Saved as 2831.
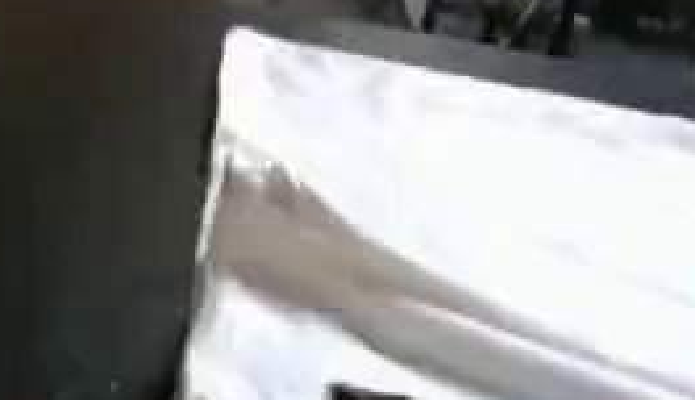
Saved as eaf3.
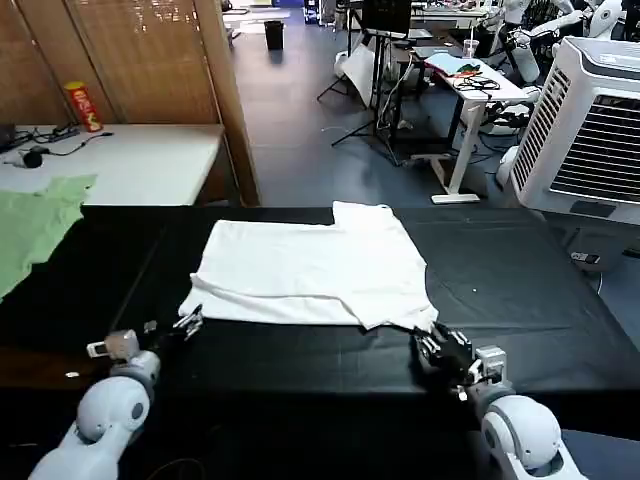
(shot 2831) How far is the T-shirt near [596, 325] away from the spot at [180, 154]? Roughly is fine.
I get 0.17 m.
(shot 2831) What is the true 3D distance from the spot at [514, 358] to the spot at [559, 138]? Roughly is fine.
About 0.22 m.
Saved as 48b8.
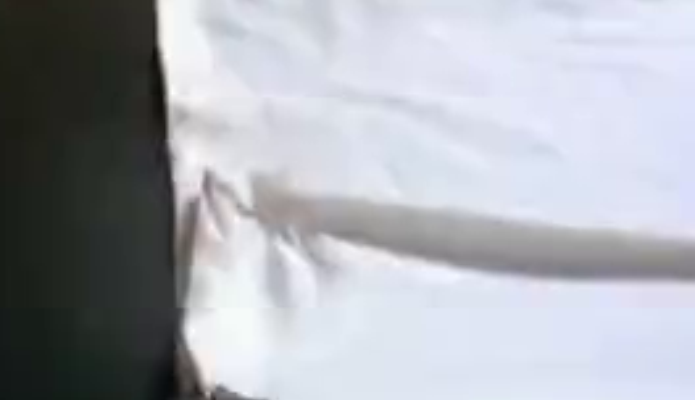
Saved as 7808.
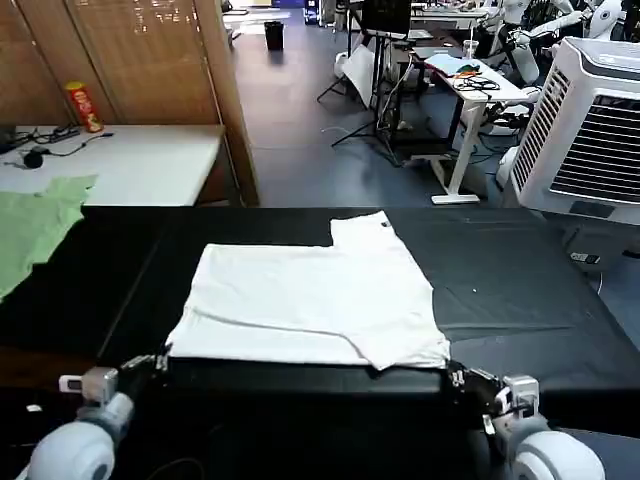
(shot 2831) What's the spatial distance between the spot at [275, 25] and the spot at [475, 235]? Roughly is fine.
~0.23 m
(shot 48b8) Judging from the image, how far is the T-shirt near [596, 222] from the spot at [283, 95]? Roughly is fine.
0.14 m
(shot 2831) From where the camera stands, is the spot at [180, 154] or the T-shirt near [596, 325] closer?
I'd say the T-shirt near [596, 325].
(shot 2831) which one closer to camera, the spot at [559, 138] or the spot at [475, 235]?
The spot at [475, 235] sits closer.
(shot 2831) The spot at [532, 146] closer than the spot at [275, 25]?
yes
